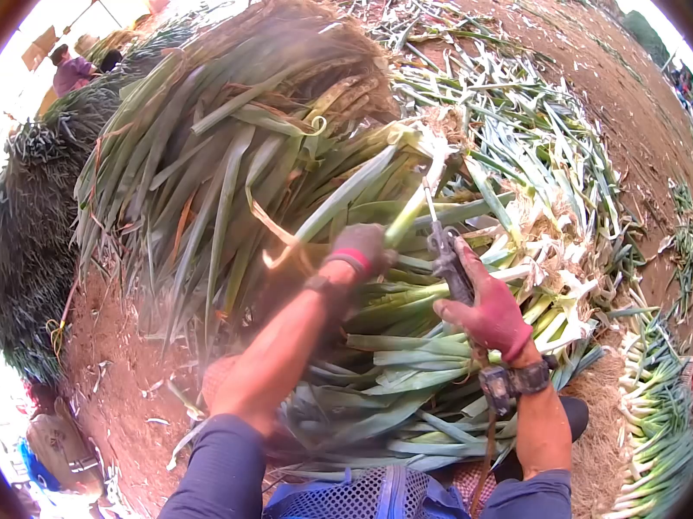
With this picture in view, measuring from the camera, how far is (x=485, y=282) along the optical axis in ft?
0.951

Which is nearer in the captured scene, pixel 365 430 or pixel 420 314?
pixel 365 430

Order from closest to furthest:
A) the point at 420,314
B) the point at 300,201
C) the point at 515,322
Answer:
the point at 515,322
the point at 420,314
the point at 300,201

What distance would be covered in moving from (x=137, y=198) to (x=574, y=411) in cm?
98.1

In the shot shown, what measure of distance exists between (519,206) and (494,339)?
40.2 centimetres

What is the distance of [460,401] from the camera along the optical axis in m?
0.413

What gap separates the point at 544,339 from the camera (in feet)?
1.353

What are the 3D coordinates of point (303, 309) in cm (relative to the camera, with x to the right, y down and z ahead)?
(-5.1, 5.9, 30.8)

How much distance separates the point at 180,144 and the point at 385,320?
1.665 ft

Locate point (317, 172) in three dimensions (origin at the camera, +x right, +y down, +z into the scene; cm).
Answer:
(-5.9, -17.9, 52.4)

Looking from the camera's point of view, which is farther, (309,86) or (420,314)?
(309,86)

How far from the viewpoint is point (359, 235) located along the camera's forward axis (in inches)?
15.17

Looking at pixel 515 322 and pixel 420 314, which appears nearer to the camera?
pixel 515 322

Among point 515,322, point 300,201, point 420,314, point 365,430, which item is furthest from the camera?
point 300,201

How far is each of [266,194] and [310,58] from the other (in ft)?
1.215

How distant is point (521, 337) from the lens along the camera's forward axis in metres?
0.248

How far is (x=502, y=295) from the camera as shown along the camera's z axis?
27.6 centimetres

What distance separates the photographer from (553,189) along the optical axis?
53.9 centimetres

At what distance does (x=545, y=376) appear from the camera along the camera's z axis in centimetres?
22.7

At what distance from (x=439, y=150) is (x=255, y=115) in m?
0.374

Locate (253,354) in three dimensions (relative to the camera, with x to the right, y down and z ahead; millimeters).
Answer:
(-104, 106, 268)

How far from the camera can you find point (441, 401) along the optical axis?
0.410m

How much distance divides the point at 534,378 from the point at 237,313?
1.581 feet
